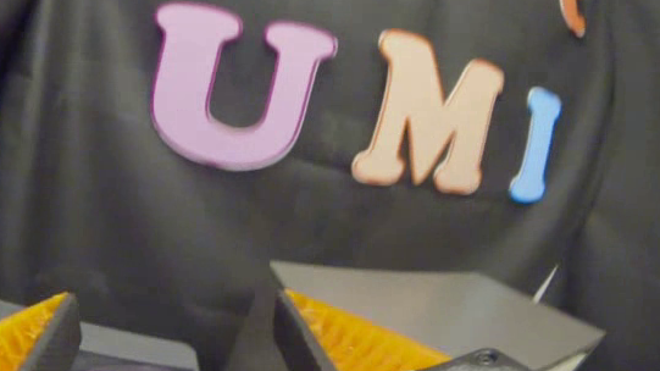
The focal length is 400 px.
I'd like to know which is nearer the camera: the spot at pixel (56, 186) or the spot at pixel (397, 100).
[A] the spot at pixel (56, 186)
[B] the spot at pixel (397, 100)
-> A
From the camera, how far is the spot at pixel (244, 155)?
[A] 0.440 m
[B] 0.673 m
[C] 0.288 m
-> A
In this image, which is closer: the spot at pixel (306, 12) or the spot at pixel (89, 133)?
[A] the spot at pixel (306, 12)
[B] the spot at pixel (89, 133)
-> B
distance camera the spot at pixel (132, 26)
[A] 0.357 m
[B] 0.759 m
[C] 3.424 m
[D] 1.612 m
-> A
